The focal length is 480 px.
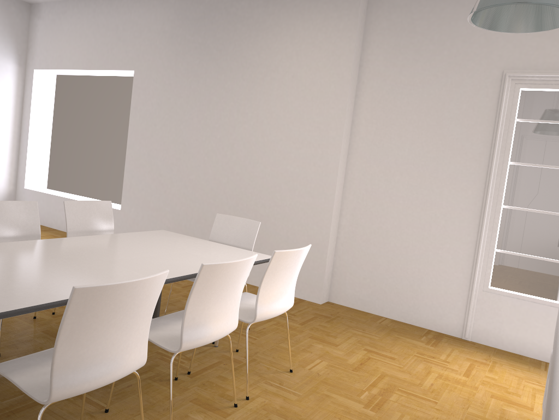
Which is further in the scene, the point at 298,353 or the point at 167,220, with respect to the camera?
the point at 167,220

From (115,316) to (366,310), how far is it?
363 centimetres

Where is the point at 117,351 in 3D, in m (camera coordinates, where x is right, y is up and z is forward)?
(-0.67, -0.62, 2.00)

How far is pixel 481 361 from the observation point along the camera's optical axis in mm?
4084

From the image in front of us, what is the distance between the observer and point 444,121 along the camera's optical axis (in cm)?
470

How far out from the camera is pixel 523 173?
14.4ft

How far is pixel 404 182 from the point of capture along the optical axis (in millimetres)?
4899

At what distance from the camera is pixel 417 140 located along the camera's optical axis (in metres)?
4.83

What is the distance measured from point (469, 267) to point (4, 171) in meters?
7.17

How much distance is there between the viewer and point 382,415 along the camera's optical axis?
295cm

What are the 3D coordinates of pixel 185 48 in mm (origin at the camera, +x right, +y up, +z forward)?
(-1191, 1915, 6155)

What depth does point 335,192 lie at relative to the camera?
509cm

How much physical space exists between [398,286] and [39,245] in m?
3.35

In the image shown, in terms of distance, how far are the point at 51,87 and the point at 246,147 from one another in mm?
4393

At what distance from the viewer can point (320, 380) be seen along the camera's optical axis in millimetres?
3327

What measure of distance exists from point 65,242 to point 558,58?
4.28 meters

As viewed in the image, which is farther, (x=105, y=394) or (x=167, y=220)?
(x=167, y=220)

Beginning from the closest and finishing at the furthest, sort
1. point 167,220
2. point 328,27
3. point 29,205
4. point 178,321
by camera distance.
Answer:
point 178,321
point 29,205
point 328,27
point 167,220

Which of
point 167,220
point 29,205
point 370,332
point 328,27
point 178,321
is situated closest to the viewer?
point 178,321

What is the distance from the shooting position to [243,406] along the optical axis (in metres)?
2.86

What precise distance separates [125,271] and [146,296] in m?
0.82

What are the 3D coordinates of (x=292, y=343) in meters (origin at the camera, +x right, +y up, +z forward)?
(0.11, -1.17, 3.97)

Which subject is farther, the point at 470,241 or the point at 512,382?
the point at 470,241
